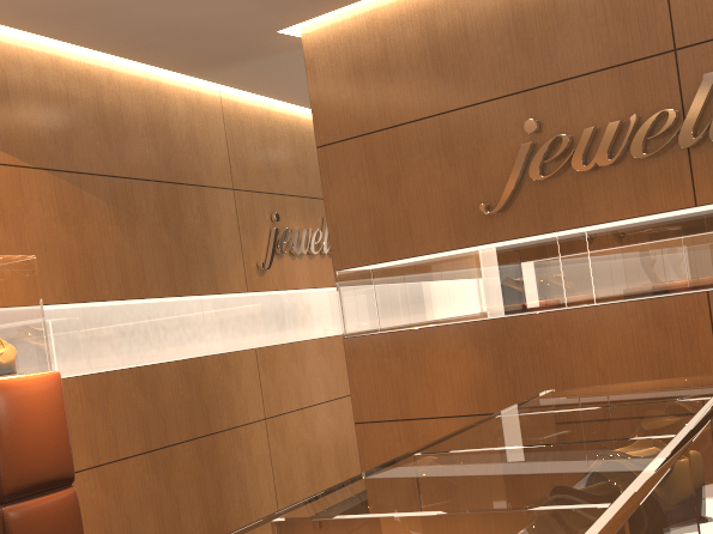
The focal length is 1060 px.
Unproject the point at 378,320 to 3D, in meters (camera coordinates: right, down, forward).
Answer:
(0.12, 0.31, 6.21)

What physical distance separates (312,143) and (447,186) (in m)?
3.21

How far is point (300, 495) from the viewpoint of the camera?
25.7 ft

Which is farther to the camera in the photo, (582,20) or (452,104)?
(452,104)

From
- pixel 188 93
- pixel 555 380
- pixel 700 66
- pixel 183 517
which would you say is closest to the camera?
pixel 700 66

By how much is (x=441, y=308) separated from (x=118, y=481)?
6.83 feet

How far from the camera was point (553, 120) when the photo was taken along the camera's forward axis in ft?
18.2

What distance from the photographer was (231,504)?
22.9 feet

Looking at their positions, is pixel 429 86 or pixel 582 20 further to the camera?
pixel 429 86

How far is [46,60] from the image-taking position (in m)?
5.95

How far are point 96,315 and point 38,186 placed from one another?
0.80 metres

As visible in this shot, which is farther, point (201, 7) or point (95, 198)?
point (95, 198)

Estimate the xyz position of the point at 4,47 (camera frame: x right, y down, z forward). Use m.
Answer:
(-1.87, -1.17, 5.65)

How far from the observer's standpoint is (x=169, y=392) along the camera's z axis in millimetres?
6524

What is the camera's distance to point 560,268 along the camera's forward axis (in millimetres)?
5562

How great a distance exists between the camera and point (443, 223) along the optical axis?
19.5 ft

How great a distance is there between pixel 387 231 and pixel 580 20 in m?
1.54

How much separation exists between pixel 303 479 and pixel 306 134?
9.36 ft

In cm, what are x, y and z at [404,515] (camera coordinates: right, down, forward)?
(7, 38, 161)

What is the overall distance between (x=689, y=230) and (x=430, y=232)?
1416 mm

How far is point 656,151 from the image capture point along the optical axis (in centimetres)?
521

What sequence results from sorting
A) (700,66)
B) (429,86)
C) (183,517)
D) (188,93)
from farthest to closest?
(188,93) > (183,517) > (429,86) > (700,66)

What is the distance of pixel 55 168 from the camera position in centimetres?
587
